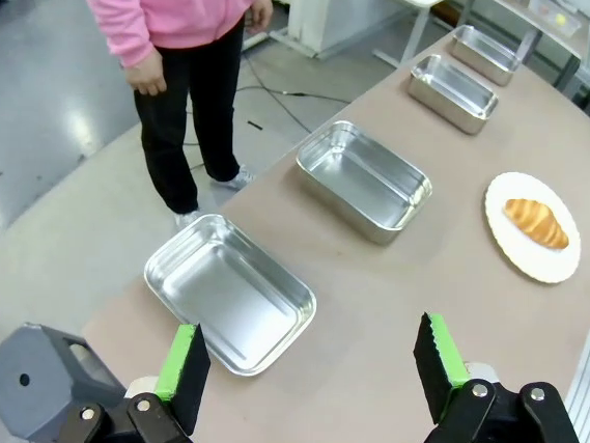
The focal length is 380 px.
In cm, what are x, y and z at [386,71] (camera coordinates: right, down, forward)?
(59.1, -96.9, 225.0)

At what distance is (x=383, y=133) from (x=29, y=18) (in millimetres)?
3513

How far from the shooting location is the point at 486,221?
22.74 inches

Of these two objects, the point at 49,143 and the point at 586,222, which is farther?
the point at 49,143

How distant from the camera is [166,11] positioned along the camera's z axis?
682mm

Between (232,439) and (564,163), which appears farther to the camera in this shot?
(564,163)

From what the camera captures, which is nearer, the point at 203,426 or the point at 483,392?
the point at 483,392

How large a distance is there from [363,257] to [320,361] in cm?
15.8

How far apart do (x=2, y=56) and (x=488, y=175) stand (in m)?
3.274

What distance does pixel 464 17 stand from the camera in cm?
215.4

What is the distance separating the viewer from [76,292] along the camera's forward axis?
4.408 feet

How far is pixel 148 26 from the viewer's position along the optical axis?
27.72 inches

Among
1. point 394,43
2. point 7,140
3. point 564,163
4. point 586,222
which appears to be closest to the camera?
point 586,222

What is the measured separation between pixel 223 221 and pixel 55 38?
2.843 meters

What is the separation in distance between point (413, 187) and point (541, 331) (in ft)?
1.024

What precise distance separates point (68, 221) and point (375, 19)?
236.8 centimetres

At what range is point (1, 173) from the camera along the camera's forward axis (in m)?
1.579

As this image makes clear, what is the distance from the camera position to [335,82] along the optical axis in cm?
212.0

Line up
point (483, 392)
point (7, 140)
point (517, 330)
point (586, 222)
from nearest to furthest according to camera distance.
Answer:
point (483, 392)
point (517, 330)
point (586, 222)
point (7, 140)

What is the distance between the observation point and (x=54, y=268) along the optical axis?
1379 millimetres

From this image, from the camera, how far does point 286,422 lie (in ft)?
1.289

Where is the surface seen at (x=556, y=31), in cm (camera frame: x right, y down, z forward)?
(107.7, -78.1, 113.4)

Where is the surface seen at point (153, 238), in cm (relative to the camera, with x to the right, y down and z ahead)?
(-59.2, 6.8, 150.5)
